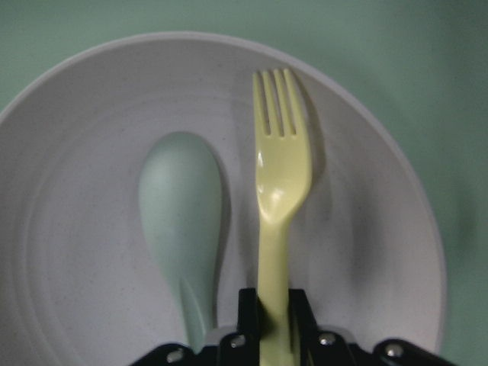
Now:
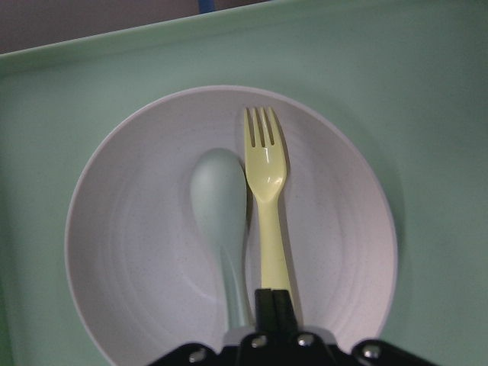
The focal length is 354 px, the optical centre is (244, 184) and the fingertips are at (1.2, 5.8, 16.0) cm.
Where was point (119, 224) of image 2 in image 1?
[38, 236]
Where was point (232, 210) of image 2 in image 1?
[198, 226]
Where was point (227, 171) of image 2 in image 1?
[192, 169]
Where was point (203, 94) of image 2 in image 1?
[156, 46]
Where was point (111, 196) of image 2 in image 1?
[24, 196]
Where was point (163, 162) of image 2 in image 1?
[100, 150]
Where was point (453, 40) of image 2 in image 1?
out of view
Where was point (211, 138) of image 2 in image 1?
[171, 117]
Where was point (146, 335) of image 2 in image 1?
out of view
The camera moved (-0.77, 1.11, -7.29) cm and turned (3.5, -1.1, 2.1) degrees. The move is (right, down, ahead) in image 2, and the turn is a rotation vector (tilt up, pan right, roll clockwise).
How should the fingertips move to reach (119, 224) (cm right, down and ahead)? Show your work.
In image 1: (38, 236)
Lens distortion: small
Without the rotation = (38, 236) rotated by (-3.5, 1.1, -2.1) degrees = (47, 265)
Shift in x = 47 - 119 = -72 px
Pixels from centre = 47 - 244 = -197 px
Depth = (focal length * move right - pixels from centre * move ahead) / shift = (354 * (-0.77) - (-197) * (-7.29)) / (-72) = (-272.58 - 1436.13) / (-72) = -1708.71 / (-72) = 23.7 cm
Right of the camera = (x - centre x) * depth / focal length = (119 - 244) * 23.7 / 354 = -8.4 cm
Down from the camera = (y - centre y) * depth / focal length = (224 - 184) * 23.7 / 354 = 2.7 cm
From the fingertips = (right, down, depth) - fingertips = (-8.4, 2.7, 23.7) - (1.2, 5.8, 16.0) = (-9.6, -3.1, 7.7) cm
Between the fingers? no
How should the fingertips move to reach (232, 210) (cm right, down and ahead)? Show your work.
In image 1: (198, 226)
Lens distortion: small
Without the rotation = (198, 226) rotated by (-3.5, 1.1, -2.1) degrees = (206, 250)
Shift in y = 250 - 210 = 40 px
Pixels from centre = 250 - 184 = 66 px
Depth = (focal length * move down - pixels from centre * move ahead) / shift = (354 * 1.11 - 66 * (-7.29)) / 40 = (392.94 - (-481.14)) / 40 = 874.08 / 40 = 21.9 cm
Right of the camera = (x - centre x) * depth / focal length = (232 - 244) * 21.9 / 354 = -0.7 cm
Down from the camera = (y - centre y) * depth / focal length = (210 - 184) * 21.9 / 354 = 1.6 cm
From the fingertips = (right, down, depth) - fingertips = (-0.7, 1.6, 21.9) - (1.2, 5.8, 16.0) = (-1.9, -4.2, 5.9) cm
Between the fingers? no
